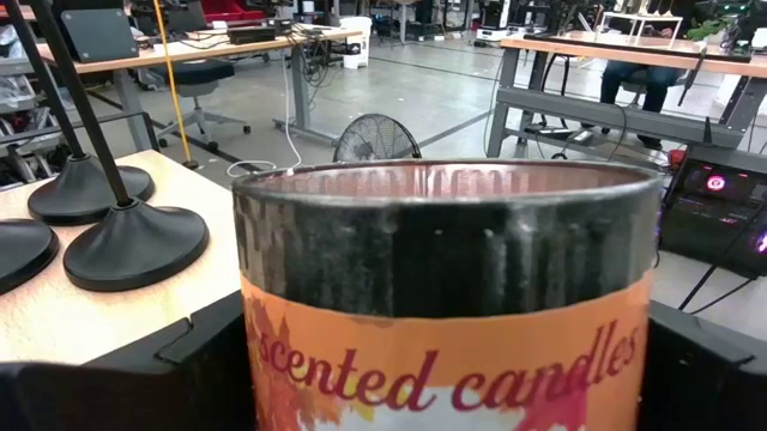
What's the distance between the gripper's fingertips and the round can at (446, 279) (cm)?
5.9
